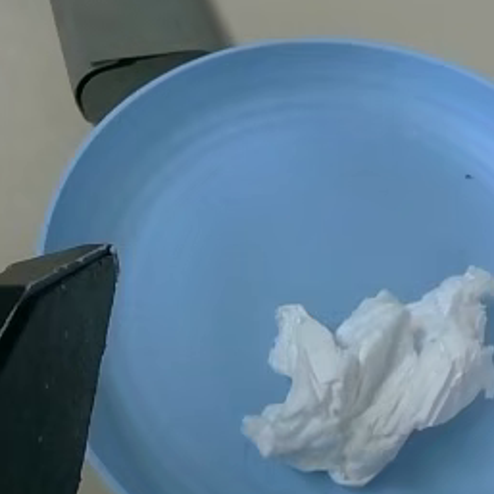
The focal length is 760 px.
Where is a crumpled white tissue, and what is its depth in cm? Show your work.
Location: (371, 371)
Edges: (264, 408), (492, 360)
Apparent span = √((492 - 264)² + (408 - 360)²) = 233 px
Real span ≈ 6.2 cm
Distance from the camera = focal length · real span / apparent span = 760 · 6.2 / 233 = 20.2 cm
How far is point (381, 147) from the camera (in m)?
0.28
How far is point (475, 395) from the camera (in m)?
0.20
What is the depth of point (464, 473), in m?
0.21
